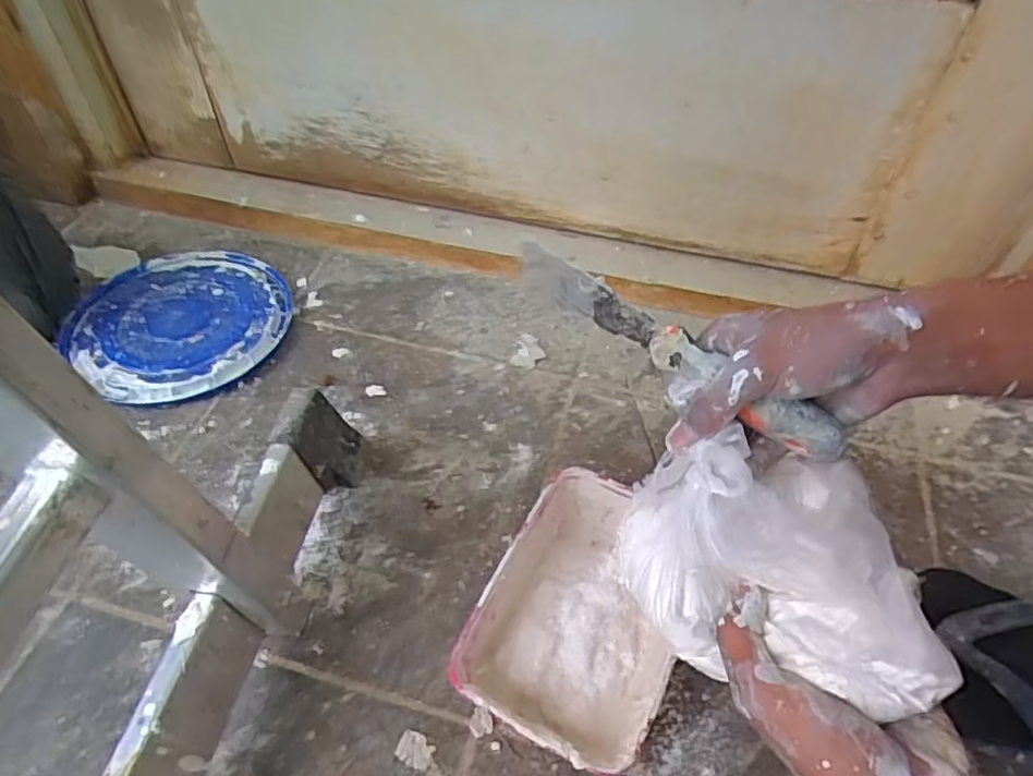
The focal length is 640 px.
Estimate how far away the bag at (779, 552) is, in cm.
31.5
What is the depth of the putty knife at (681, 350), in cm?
36.3
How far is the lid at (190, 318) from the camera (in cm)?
62.0
